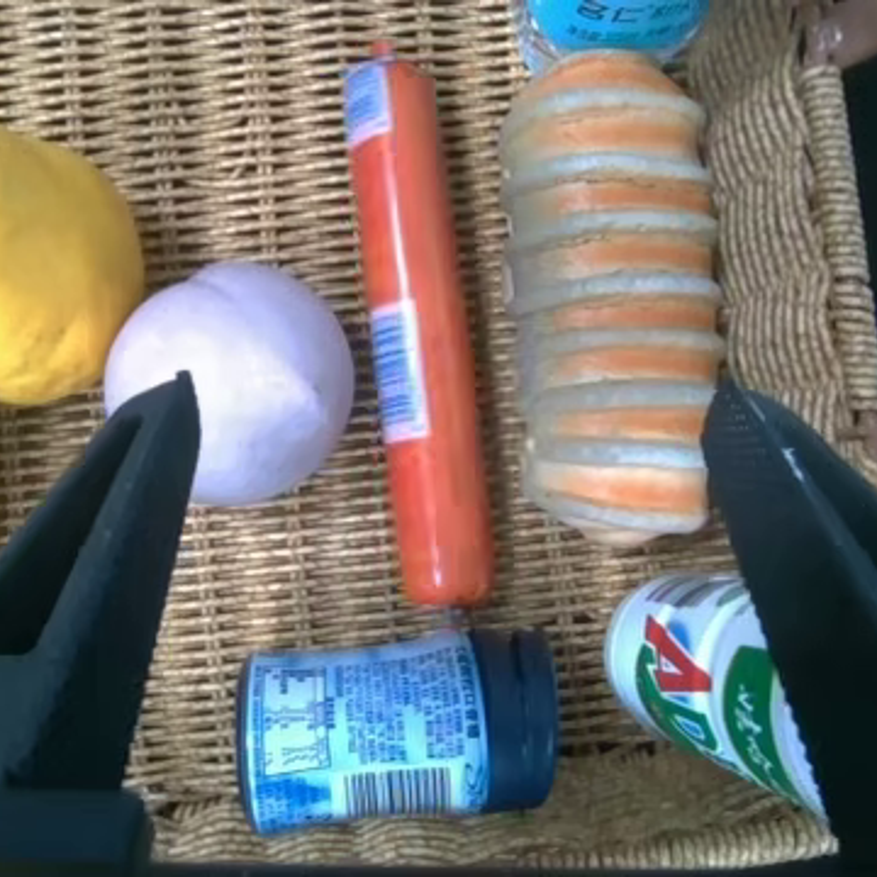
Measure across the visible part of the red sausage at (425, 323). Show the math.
Physical size ~ 2.8 cm
Edge pixels: (371, 330), (465, 319)
Size in pixels = sqrt((465 - 371)**2 + (330 - 319)**2) = 95 px
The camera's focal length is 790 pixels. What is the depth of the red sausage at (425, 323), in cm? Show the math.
Distance = focal length * physical size / size in pixels = 790 * 2.8 / 95 = 23.3 cm
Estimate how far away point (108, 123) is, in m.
0.255
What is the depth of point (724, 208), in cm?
24.0
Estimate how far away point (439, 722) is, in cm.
20.5
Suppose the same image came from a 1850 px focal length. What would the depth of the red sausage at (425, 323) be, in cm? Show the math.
Distance = focal length * physical size / size in pixels = 1850 * 2.8 / 95 = 54.5 cm
